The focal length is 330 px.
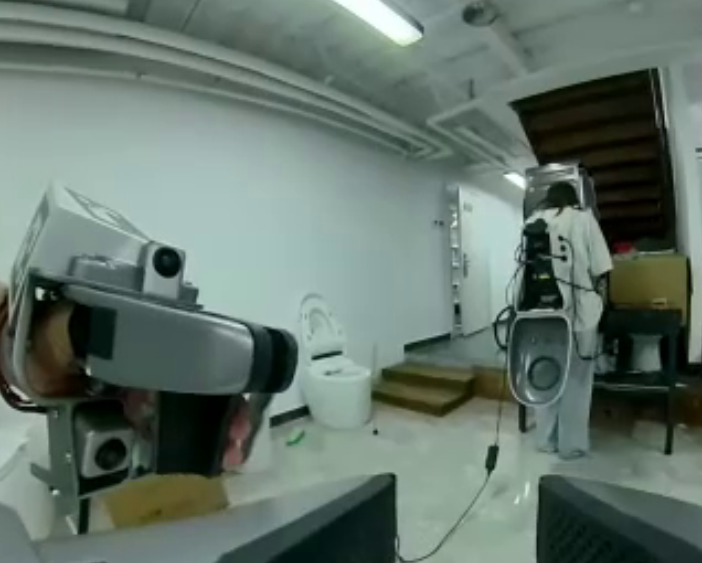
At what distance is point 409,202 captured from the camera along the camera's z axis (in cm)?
376.8

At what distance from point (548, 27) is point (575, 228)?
1.720m

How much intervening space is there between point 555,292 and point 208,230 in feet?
7.476

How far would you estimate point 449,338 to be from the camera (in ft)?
13.558

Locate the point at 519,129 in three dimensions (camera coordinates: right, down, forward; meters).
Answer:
(1.629, -1.636, 2.946)

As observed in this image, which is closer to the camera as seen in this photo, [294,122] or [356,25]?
[356,25]

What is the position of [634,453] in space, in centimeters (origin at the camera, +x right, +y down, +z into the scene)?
(153.4, 100.8, 124.4)

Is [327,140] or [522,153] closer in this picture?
[327,140]

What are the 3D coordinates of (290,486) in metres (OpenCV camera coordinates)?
(-0.391, 1.088, 1.684)

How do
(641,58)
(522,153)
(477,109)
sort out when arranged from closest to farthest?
(641,58) → (477,109) → (522,153)

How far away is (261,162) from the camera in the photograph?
8.782ft

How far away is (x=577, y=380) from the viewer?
142.2 cm

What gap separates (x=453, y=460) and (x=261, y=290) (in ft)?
5.996

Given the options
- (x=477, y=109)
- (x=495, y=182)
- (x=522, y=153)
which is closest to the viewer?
(x=477, y=109)

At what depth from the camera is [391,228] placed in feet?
11.681

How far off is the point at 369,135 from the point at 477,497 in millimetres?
3166

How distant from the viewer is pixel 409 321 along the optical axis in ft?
11.995

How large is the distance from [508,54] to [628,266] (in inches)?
70.82

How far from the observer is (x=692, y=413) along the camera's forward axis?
1.266m

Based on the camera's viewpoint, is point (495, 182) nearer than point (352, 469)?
No

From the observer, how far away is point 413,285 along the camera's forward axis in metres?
3.737

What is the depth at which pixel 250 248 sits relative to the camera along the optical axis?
2.604 m

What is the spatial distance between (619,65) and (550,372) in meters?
2.374
